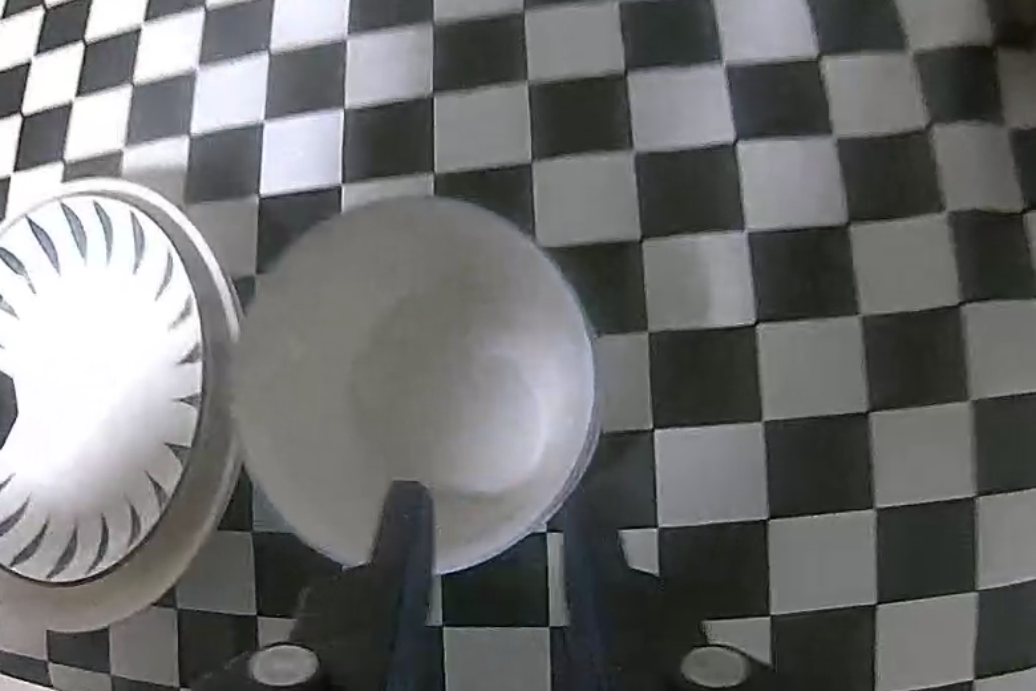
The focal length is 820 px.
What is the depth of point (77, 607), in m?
0.326
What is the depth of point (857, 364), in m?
0.321
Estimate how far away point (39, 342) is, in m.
0.389
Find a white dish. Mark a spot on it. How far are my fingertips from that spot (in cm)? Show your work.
Where the fingertips would meet: at (505, 524), depth ≈ 12.9 cm
White dish: at (415, 340), depth ≈ 30.9 cm
Forward = object depth − fingertip depth = 30.9 − 12.9 = 18.0 cm
Right of the fingertips ≈ -3.3 cm
Down from the fingertips ≈ -2.1 cm
Distance = √(forward² + right² + down²) = √(18.0² + (-3.3)² + (-2.1)²) = 18.4 cm
